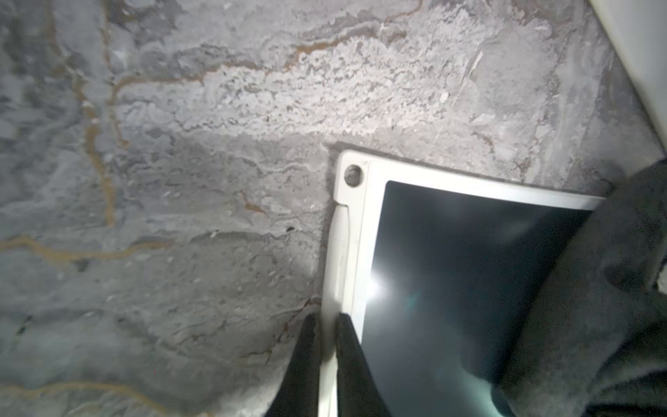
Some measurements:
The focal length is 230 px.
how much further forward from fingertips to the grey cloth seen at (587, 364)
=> 0.8 cm
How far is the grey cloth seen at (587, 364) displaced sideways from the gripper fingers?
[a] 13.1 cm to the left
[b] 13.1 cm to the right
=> b
